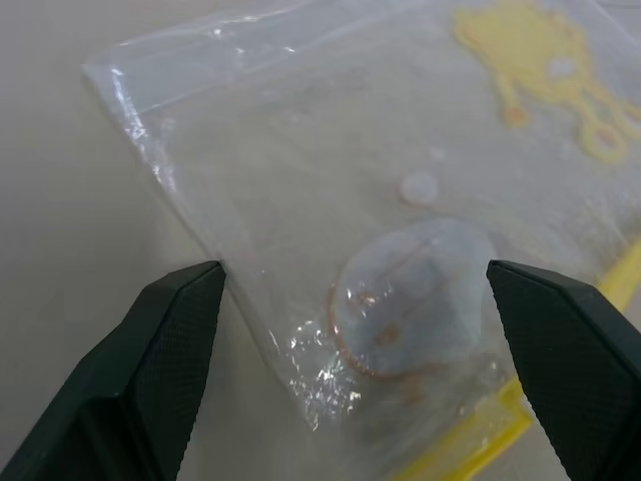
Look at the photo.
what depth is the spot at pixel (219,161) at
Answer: about 11.3 cm
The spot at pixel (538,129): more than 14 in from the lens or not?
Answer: no
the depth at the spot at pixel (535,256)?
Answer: about 12.8 cm
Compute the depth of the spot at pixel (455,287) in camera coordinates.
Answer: about 11.1 cm
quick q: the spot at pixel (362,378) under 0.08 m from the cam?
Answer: no
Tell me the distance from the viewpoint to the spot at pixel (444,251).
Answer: about 11.3 cm
